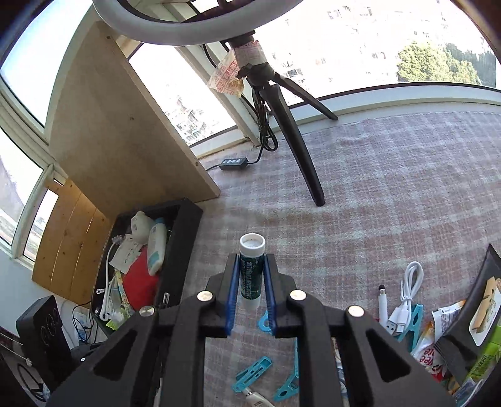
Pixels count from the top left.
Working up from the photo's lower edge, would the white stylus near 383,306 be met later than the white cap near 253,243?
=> No.
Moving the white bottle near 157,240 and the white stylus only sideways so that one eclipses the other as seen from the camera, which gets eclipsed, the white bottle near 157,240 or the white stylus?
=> The white bottle.
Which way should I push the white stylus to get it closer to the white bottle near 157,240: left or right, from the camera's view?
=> Left.
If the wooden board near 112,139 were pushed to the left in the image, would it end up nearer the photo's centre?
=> No.
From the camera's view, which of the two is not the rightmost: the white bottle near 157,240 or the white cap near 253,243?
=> The white bottle.
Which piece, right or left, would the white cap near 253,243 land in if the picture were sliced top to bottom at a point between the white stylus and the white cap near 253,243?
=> Left.
